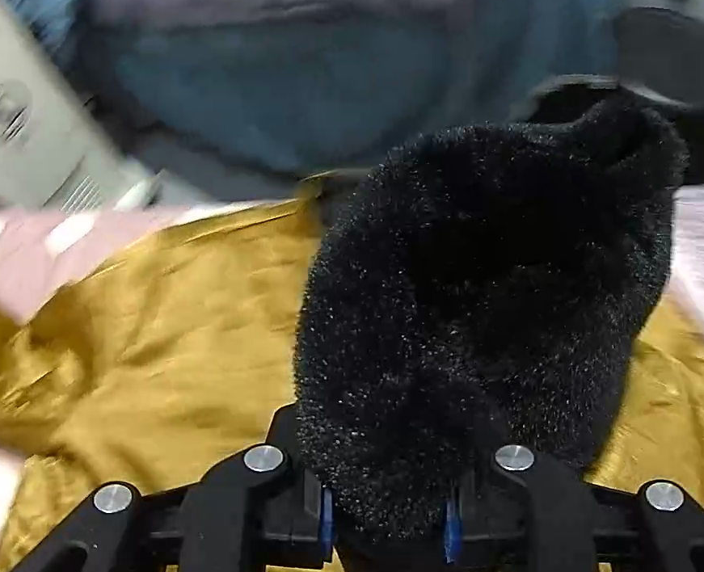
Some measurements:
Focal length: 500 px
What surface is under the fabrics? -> They are over a pink surface with white patches.
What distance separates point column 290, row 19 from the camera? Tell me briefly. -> 69.6 centimeters, roughly.
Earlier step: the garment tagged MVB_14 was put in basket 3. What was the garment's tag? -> MVB_14
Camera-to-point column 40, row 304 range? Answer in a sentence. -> It's 47.5 centimeters away.
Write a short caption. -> A gripper holds a fuzzy black item above shiny cloth.
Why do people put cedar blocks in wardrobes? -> Their scent helps keep moths away from clothes.
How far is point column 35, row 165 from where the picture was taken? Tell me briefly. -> Estimated at 111.2 centimeters.
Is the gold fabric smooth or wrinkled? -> Wrinkled and loosely spread
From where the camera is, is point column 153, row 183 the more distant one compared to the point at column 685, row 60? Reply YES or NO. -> YES.
